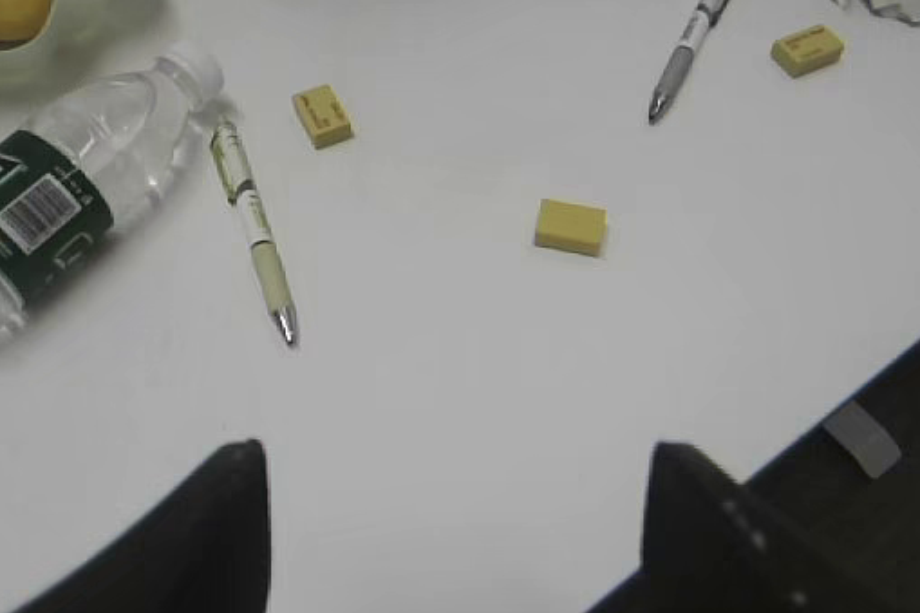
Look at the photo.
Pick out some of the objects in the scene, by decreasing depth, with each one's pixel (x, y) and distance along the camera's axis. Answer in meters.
- small yellow block: [807, 51]; 0.482 m
- small yellow block: [324, 118]; 0.457 m
- pen: [234, 169]; 0.442 m
- small yellow block: [575, 228]; 0.415 m

